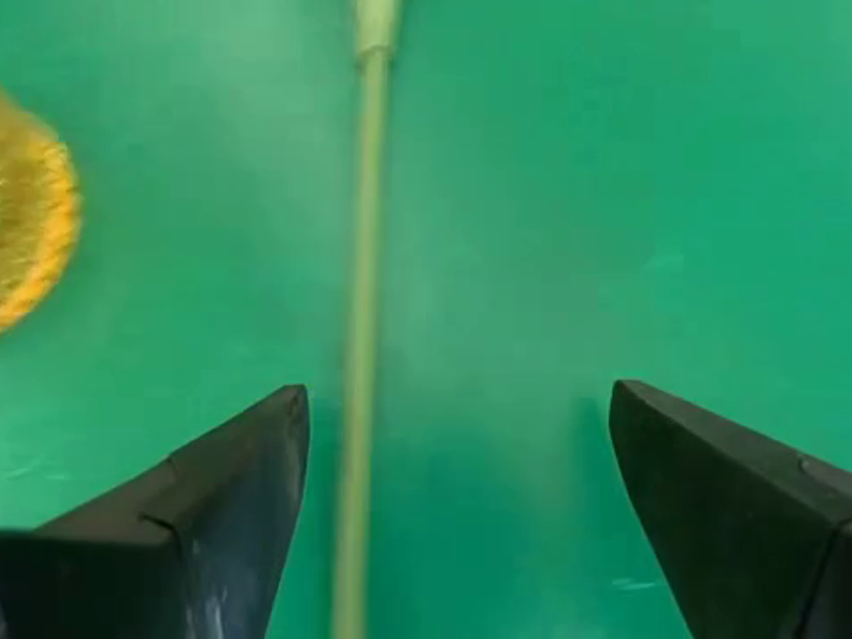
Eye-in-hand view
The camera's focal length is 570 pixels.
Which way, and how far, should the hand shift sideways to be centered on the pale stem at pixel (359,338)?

19 mm left

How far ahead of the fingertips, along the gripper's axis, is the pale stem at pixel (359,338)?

18 mm

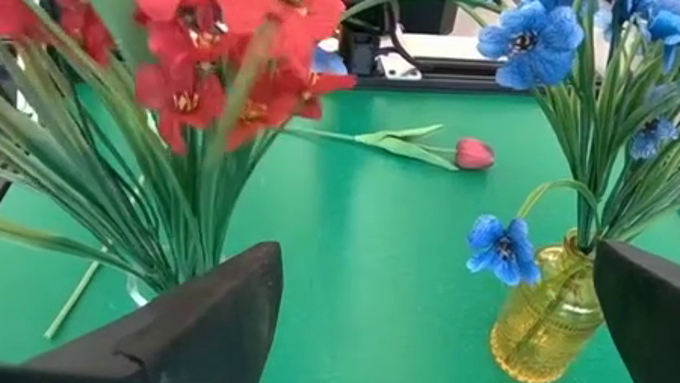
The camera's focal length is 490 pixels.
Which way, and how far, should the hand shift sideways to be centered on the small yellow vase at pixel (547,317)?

94 mm right

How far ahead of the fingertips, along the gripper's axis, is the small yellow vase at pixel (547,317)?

173 mm

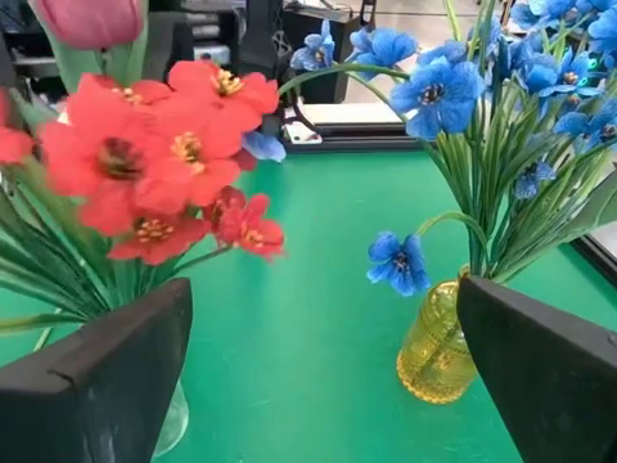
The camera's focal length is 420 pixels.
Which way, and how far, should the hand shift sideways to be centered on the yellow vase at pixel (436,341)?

108 mm right

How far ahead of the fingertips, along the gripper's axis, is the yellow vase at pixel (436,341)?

173 mm

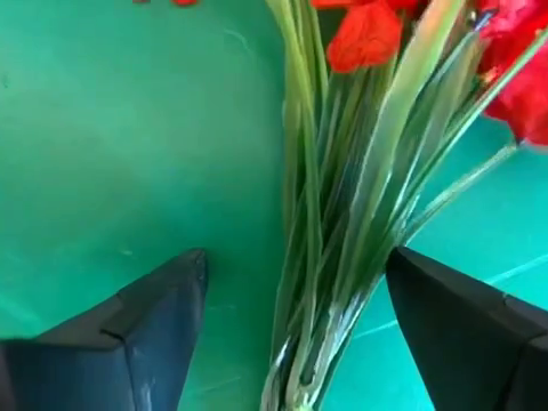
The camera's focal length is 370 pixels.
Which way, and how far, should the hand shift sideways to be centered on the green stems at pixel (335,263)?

10 mm right

